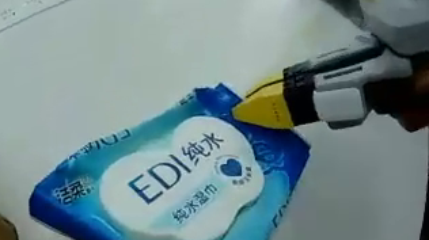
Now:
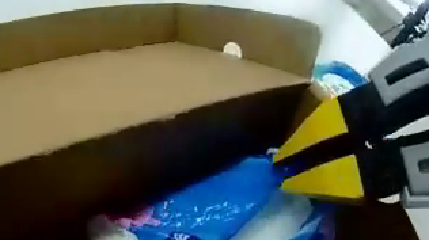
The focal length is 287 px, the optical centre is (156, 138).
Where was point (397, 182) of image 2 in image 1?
moved
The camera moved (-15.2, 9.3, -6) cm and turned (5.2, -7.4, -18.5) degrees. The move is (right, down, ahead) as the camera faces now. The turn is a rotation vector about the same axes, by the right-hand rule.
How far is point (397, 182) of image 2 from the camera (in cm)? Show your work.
Match in image 1: it moved, so can't triangulate
Depth ~ 9.0 cm
